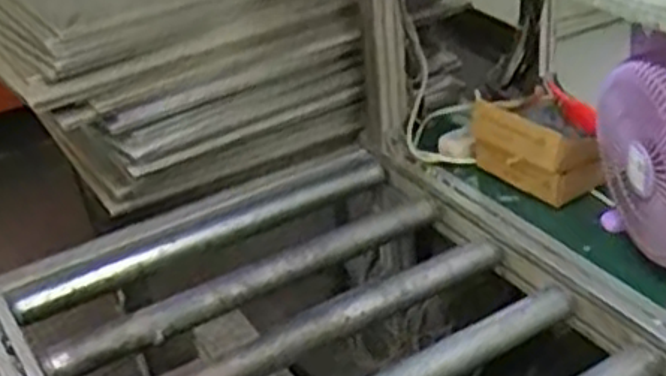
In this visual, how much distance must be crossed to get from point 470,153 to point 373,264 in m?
0.30

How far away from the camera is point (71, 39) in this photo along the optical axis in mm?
1226

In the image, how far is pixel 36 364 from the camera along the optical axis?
1110mm

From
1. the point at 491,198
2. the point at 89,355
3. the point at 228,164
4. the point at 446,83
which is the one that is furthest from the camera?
the point at 446,83

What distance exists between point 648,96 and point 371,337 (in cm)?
80.2

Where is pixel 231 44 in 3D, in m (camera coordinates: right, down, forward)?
(-0.153, -0.219, 1.371)

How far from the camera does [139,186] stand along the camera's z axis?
1.41m

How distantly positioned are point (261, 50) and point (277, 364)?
1.787 ft

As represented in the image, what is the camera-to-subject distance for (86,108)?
1.28 metres

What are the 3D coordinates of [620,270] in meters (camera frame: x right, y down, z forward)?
(0.382, 0.109, 1.117)

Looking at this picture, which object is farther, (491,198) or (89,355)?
(491,198)

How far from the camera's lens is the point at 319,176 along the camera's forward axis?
1.49 metres

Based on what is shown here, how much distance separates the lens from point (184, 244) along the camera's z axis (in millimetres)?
1330

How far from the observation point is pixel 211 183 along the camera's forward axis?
1453mm

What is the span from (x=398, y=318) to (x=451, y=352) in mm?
598

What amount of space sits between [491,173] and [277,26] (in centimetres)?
40.9

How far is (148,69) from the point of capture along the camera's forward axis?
1.31 metres

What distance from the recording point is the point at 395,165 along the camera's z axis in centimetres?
139.1

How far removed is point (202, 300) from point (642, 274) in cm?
57.8

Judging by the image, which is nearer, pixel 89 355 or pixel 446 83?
pixel 89 355

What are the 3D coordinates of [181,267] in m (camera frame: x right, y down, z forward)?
(-0.234, 0.125, 1.385)

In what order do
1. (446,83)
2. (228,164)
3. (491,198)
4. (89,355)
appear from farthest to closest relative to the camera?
1. (446,83)
2. (228,164)
3. (491,198)
4. (89,355)

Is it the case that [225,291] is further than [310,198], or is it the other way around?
[310,198]
